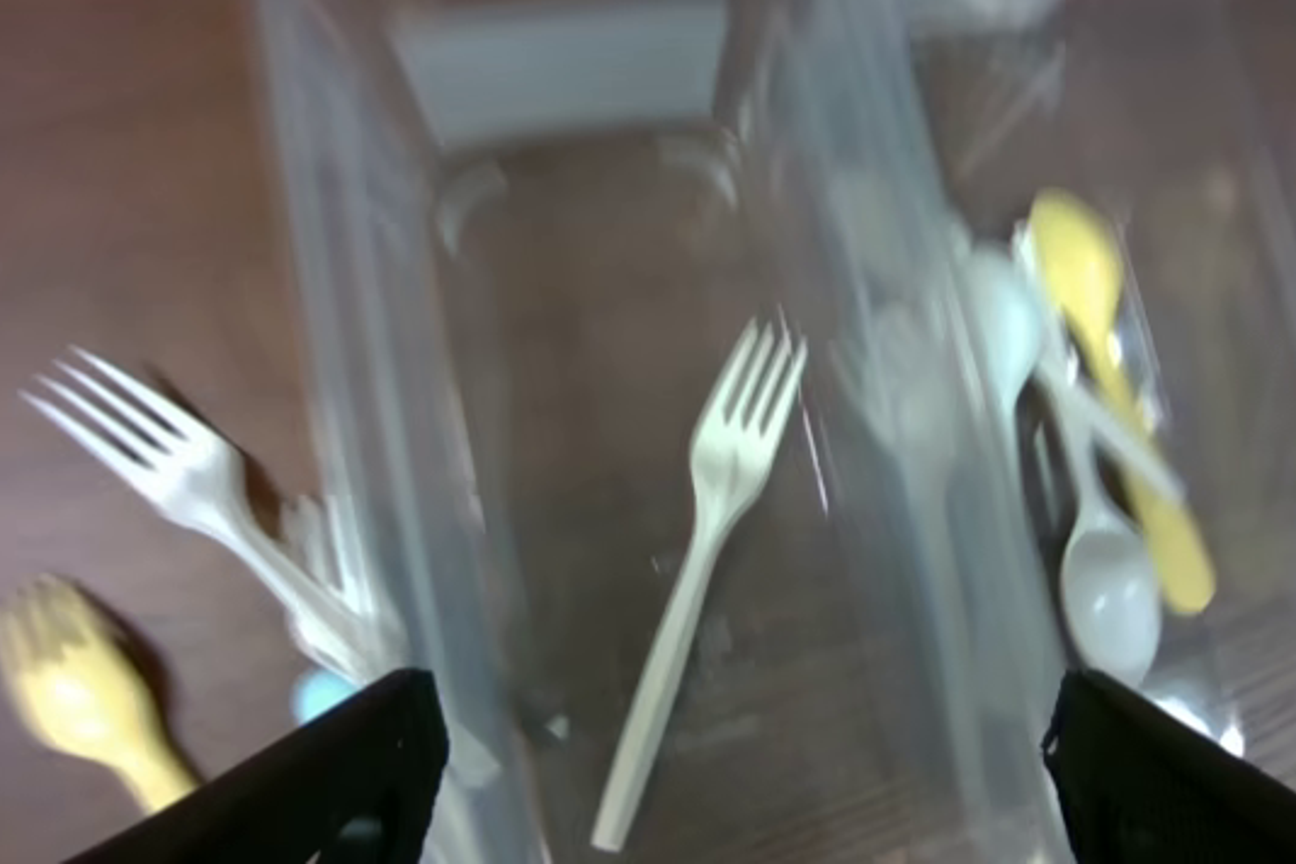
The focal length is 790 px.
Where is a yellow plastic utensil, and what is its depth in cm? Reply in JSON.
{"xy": [71, 680], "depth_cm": 22.1}
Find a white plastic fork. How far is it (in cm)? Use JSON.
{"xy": [741, 428], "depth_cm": 26.9}
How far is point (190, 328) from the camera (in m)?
0.24
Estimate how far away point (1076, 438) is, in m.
0.29
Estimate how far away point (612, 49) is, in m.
0.28
